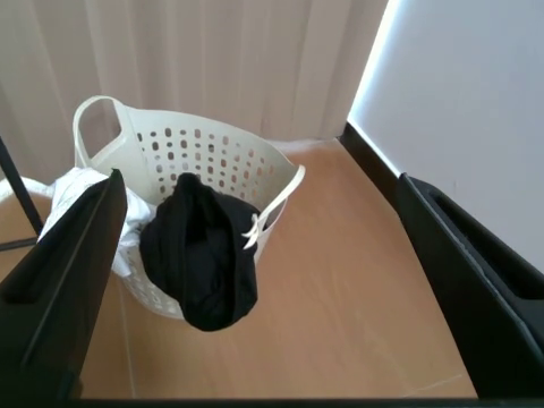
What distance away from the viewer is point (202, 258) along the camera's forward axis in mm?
555

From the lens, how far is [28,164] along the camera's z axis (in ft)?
3.177

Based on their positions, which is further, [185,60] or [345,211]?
[345,211]

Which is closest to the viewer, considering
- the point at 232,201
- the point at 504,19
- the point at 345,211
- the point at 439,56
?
the point at 232,201

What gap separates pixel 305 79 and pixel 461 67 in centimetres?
41.6

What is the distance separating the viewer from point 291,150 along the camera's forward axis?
1.322 m

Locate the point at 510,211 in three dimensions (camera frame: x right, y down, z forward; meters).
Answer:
(0.517, 0.016, 0.855)

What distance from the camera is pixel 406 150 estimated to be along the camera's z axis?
3.613 ft

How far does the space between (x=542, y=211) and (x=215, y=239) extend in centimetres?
67.0

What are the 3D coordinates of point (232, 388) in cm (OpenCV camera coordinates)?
(-8.0, 37.6, 74.6)

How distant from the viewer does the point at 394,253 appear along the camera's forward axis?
1.061 meters

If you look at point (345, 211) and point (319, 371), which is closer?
point (319, 371)

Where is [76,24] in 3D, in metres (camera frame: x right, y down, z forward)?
(-0.436, -0.402, 0.780)

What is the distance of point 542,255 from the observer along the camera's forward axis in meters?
0.813

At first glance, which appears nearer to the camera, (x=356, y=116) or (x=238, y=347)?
(x=238, y=347)

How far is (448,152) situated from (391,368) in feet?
1.769

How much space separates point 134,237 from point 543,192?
0.786m

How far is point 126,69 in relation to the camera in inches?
35.75

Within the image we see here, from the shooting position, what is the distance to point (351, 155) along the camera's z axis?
52.74 inches

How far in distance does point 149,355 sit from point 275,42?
843mm

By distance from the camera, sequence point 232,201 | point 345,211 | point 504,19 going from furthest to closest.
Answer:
point 345,211 → point 504,19 → point 232,201

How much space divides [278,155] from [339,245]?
399 millimetres

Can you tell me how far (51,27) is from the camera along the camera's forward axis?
0.774 m
